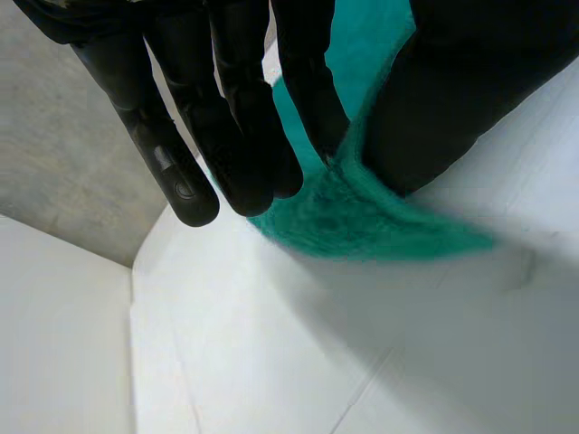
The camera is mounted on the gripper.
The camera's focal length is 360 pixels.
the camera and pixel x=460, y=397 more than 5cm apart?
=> yes
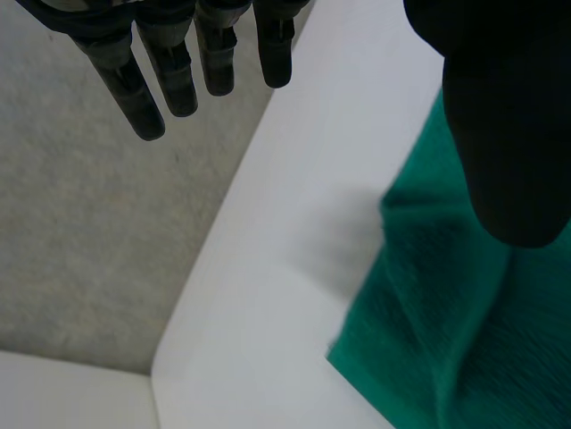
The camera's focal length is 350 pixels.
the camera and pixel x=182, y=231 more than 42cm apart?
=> yes
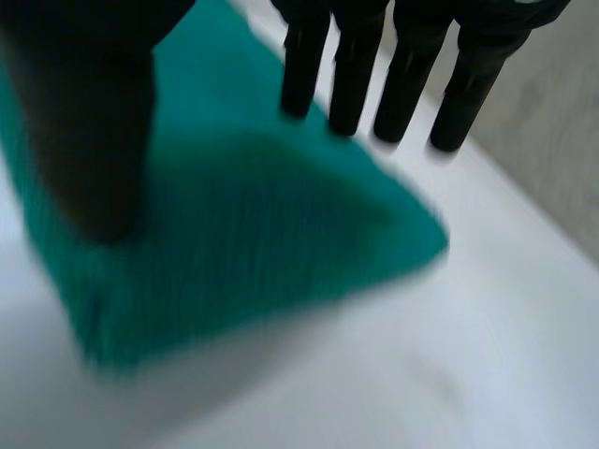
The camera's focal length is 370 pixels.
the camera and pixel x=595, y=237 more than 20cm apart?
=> yes
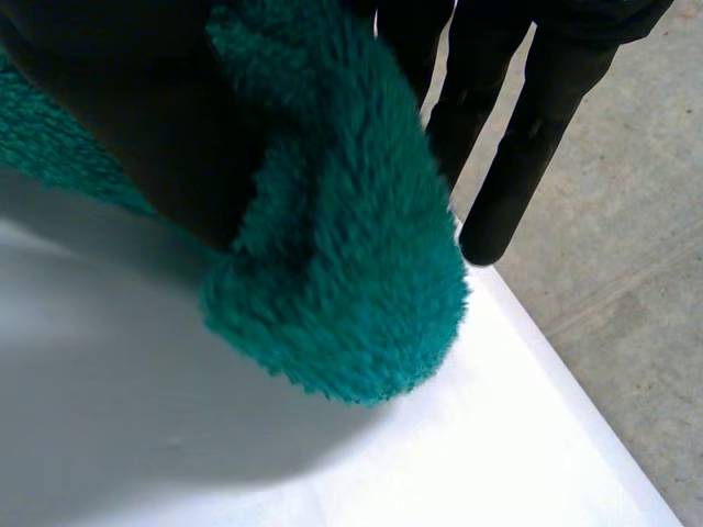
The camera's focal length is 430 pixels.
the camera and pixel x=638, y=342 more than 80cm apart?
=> no
